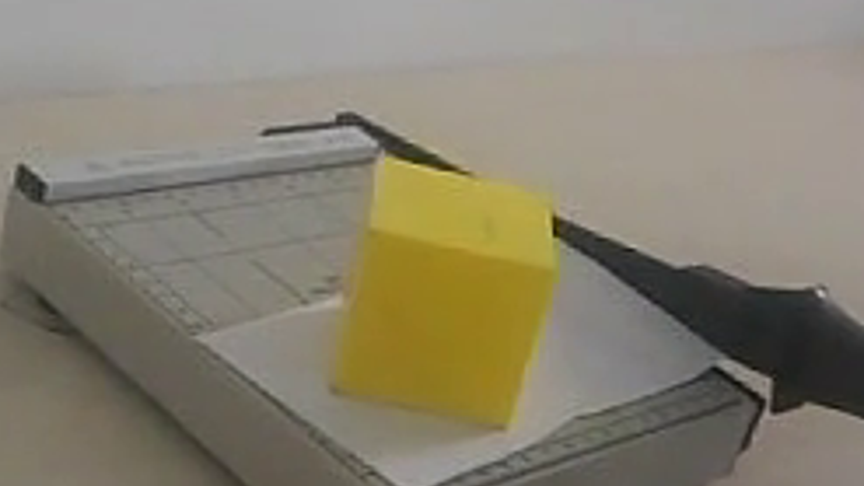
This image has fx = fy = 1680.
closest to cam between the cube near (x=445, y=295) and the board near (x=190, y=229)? The cube is closer to the camera.
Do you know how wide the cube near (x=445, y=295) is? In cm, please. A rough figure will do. Just about 6 centimeters.
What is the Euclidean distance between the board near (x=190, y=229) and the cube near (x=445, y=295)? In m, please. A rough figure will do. approx 0.13 meters
